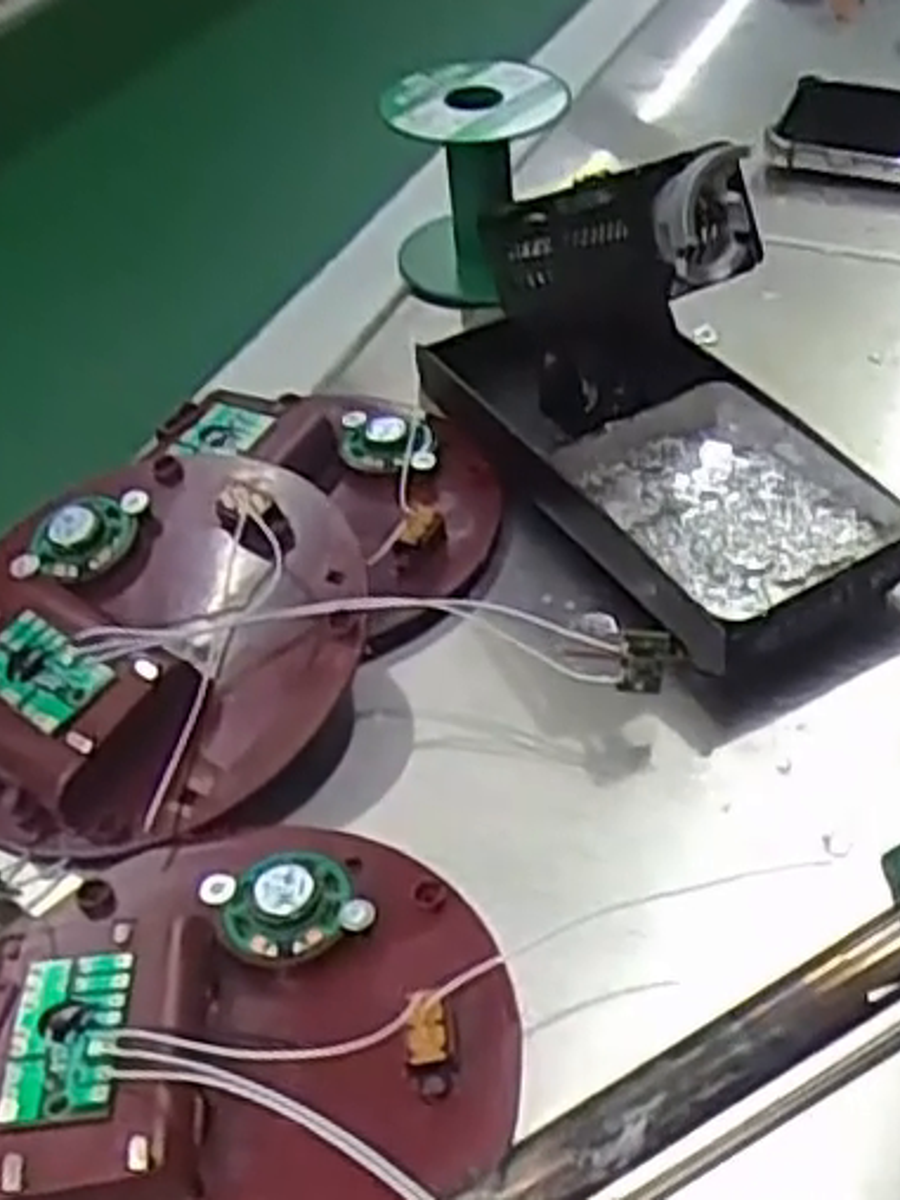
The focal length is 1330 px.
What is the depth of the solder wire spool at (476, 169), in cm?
51.8
